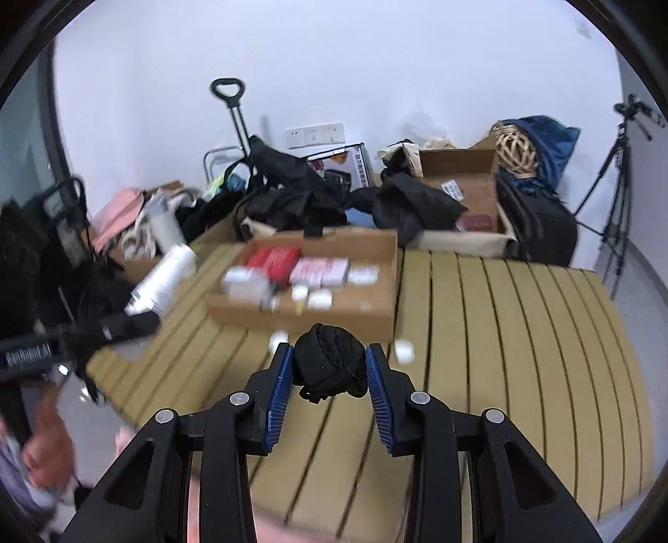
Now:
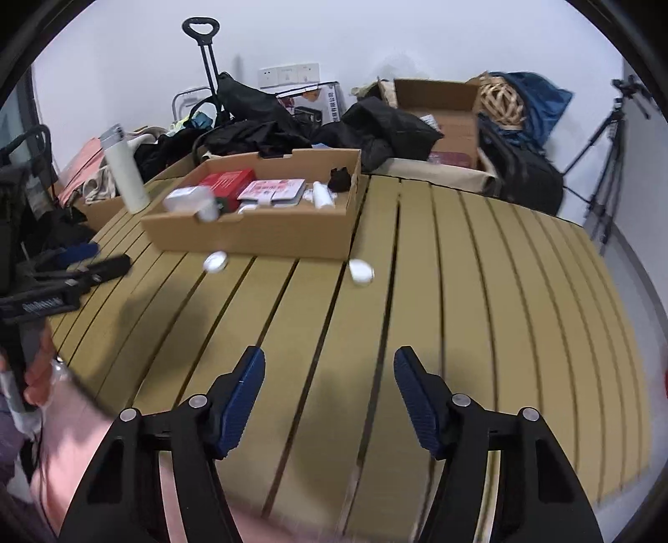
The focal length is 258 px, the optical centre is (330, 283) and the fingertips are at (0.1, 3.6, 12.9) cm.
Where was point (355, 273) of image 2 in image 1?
[399, 353]
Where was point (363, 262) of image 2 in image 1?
[404, 341]
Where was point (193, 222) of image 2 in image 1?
[258, 312]
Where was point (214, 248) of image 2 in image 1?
[276, 331]
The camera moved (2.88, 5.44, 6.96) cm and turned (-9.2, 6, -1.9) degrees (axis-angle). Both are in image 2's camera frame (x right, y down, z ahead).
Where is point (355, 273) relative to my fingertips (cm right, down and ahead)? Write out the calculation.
In image 1: (399, 353)
Lens distortion: too large to triangulate
Estimated depth: about 28.1 cm
Right of the camera = (x - centre x) * depth / focal length = (355 - 330) * 28.1 / 258 = 2.7 cm
Down from the camera = (y - centre y) * depth / focal length = (273 - 283) * 28.1 / 258 = -1.1 cm
Offset = (right, down, depth) - fingertips = (2.7, -1.1, 28.1) - (0.1, 3.6, 12.9) = (2.6, -4.7, 15.2) cm
Would the fingertips close on that exact spot? no
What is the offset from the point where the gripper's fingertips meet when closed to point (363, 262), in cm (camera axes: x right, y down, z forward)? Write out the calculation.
In image 1: (404, 341)
Lens distortion: too large to triangulate
Estimated depth: about 29.4 cm
Right of the camera = (x - centre x) * depth / focal length = (363 - 330) * 29.4 / 258 = 3.8 cm
Down from the camera = (y - centre y) * depth / focal length = (262 - 283) * 29.4 / 258 = -2.4 cm
Offset = (right, down, depth) - fingertips = (3.8, -2.4, 29.4) - (0.1, 3.6, 12.9) = (3.7, -6.0, 16.5) cm
Would the fingertips close on that exact spot? no
